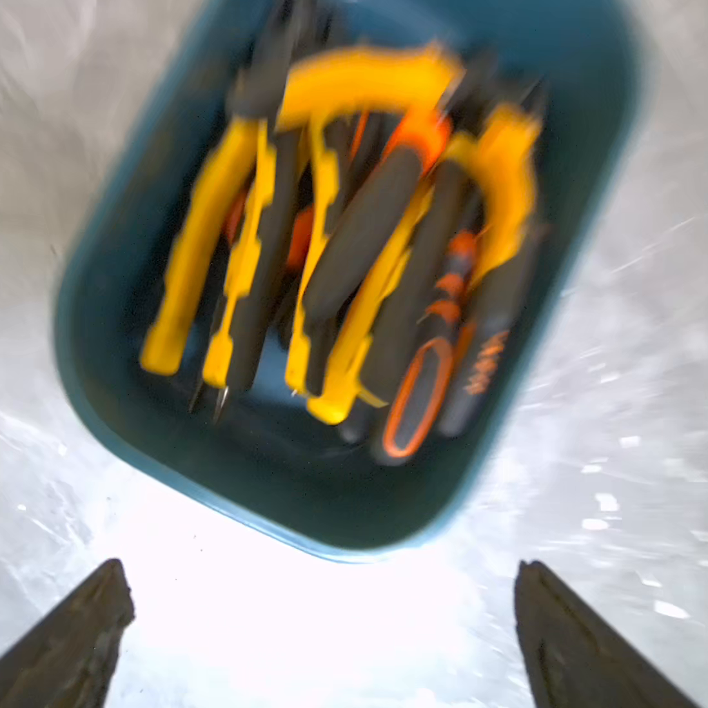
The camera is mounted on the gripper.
Query: Advance the TCP 2 inches along its approach direction: would it remain short of the pliers at (x=356, y=234)?
A) Yes
B) No
Result: A
Query: To point the jaws dead-on at the pliers at (x=356, y=234), how much should they move horizontally and vertically in the gripper's frame?
A) right by 1 inch, up by 2 inches
B) right by 1 inch, down by 2 inches
Result: A
